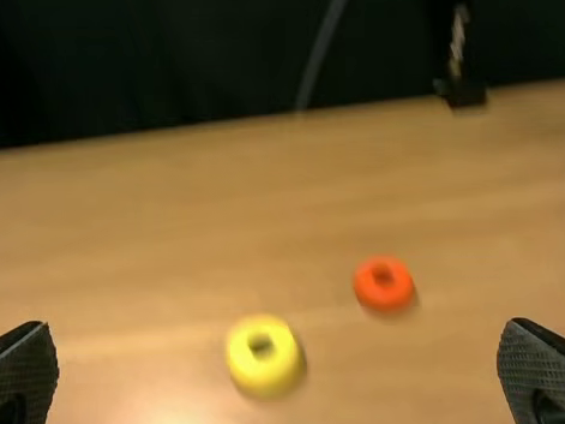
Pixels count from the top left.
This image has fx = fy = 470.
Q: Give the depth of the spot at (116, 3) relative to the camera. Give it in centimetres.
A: 68.5
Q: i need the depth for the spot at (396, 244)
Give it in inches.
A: 15.8
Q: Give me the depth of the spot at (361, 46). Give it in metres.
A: 0.734
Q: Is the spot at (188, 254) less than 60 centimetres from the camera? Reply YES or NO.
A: YES
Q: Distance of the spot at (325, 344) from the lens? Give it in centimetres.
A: 32.5
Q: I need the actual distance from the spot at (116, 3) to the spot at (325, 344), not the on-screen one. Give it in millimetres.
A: 610
